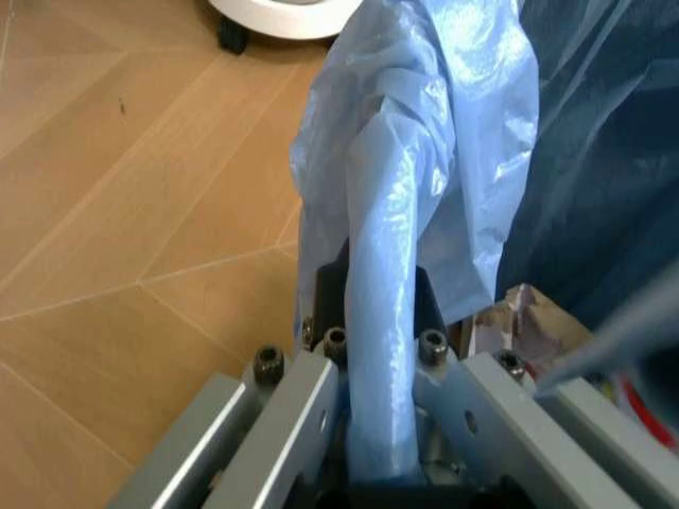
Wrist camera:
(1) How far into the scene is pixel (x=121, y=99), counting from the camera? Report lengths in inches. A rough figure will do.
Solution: Depth: 24 inches.
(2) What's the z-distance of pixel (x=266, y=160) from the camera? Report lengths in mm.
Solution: Its depth is about 613 millimetres.
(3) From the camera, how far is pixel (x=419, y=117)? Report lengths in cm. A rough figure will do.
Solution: 10 centimetres.
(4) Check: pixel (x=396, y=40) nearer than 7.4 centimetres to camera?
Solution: no
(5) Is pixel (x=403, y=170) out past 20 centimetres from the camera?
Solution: no
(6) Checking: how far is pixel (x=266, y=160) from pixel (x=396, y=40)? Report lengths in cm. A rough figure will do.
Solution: 53 centimetres
